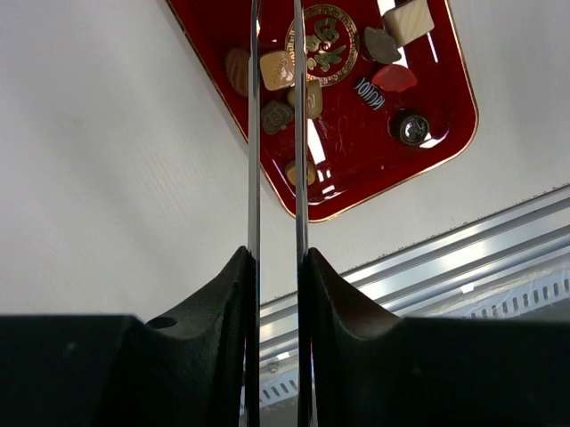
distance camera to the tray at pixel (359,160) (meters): 0.292
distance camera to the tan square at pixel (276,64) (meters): 0.248
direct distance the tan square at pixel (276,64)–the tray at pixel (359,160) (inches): 4.0
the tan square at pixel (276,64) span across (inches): 0.9
